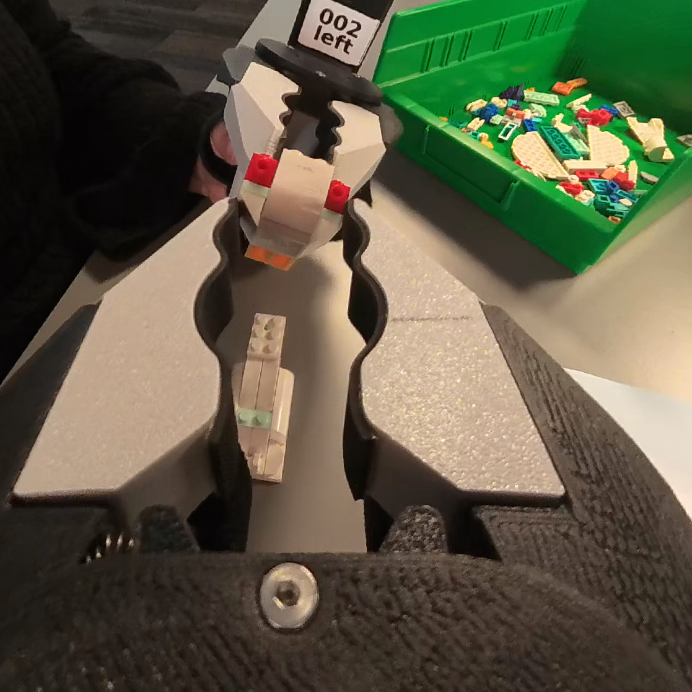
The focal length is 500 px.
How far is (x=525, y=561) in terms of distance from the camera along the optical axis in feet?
0.213

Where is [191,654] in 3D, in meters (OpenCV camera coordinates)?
(-0.015, 0.027, 0.052)

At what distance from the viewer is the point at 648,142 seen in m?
0.427

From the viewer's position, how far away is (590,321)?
31.9 cm

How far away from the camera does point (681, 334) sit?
32.3 cm

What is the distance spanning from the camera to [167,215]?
0.313 metres

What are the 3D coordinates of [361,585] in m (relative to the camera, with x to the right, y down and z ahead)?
(0.001, 0.023, 0.057)

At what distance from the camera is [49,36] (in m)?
0.301

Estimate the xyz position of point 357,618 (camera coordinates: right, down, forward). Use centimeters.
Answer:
(0.0, 2.5, 5.5)

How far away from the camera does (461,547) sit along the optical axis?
74 mm

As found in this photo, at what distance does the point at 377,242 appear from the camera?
11.2cm

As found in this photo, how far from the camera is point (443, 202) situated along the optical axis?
1.210 ft
